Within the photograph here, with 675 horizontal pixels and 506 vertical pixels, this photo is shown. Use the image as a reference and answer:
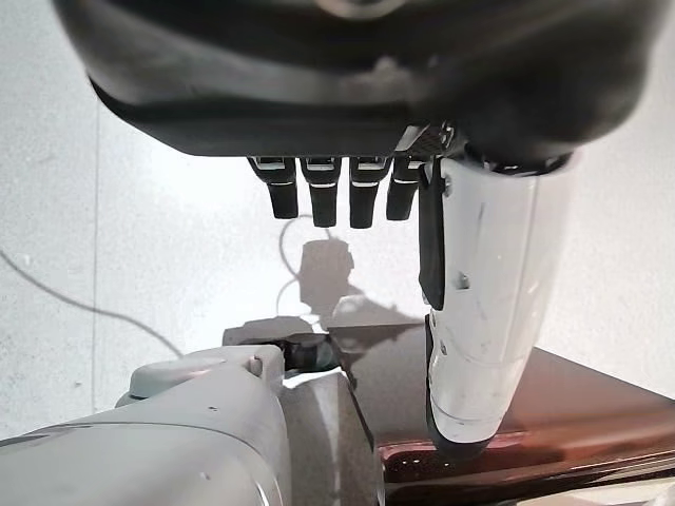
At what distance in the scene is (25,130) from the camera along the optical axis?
607 mm

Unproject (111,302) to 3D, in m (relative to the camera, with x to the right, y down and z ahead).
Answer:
(-0.390, 0.087, 0.569)

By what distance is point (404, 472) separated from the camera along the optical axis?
0.217 metres

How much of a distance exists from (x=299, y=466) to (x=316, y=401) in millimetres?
101

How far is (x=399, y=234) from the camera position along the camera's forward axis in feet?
2.150

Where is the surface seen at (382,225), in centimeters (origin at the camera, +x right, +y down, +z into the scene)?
(6.9, -4.7, 65.5)

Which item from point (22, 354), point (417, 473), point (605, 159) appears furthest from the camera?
point (605, 159)

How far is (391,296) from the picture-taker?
24.71 inches

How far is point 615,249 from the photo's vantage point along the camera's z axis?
70.0cm

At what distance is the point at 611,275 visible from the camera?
0.688 metres

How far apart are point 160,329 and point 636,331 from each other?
0.885 m

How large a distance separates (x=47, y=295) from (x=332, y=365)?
0.481 meters

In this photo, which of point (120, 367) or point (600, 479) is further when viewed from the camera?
point (120, 367)

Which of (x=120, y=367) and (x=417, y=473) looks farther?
(x=120, y=367)

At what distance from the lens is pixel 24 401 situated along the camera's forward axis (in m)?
0.527

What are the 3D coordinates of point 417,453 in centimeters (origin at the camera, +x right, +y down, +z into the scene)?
(4.6, 13.2, 22.2)

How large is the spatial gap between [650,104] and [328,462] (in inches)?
40.41

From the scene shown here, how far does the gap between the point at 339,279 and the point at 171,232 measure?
0.307 meters

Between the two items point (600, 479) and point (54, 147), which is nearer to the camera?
point (600, 479)

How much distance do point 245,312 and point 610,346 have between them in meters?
0.692

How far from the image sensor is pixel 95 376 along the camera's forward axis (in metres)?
0.545

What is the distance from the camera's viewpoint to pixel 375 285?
2.063 feet

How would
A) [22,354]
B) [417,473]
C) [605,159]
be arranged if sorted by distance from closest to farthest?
[417,473]
[22,354]
[605,159]
